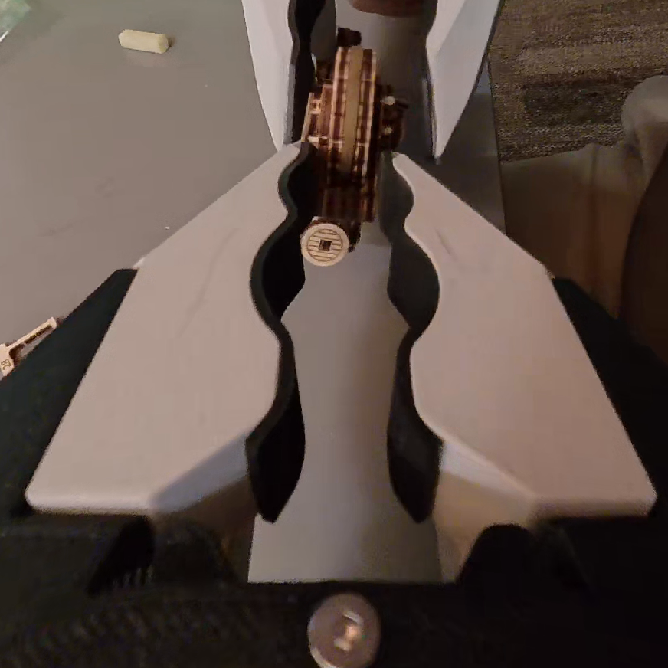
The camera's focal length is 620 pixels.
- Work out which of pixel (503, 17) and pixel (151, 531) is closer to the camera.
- Pixel (151, 531).
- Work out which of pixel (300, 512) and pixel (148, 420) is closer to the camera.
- Pixel (148, 420).
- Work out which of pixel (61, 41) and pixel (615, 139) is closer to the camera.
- Pixel (61, 41).
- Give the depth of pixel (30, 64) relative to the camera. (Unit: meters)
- 0.313m.
